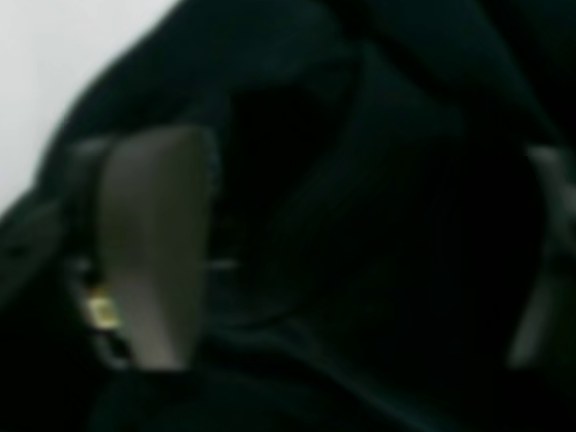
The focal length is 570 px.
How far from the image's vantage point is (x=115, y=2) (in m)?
0.208

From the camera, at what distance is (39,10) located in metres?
0.218

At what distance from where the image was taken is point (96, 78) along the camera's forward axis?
0.673 feet

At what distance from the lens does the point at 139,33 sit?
20.4 centimetres

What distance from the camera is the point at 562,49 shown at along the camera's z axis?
12.7 centimetres

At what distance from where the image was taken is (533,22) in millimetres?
129
